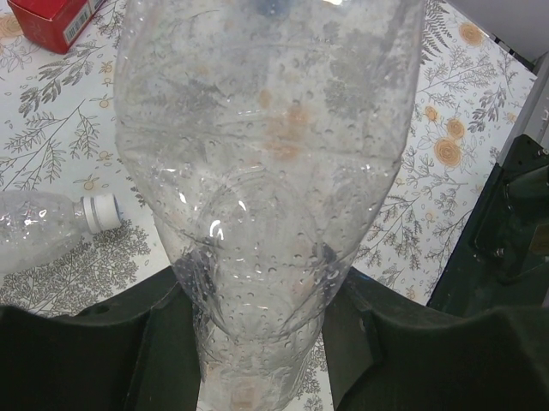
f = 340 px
1. Considering only the image's vertical axis, to reach the red box at (52,23), which way does the small bottle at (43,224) need to move?
up
2. For the whitish cap at (101,214) to reach the red box at (52,23), which vertical direction in the image does it need to move?
up
3. Quick check: is the whitish cap at (101,214) less than 0.011 m wide?
no
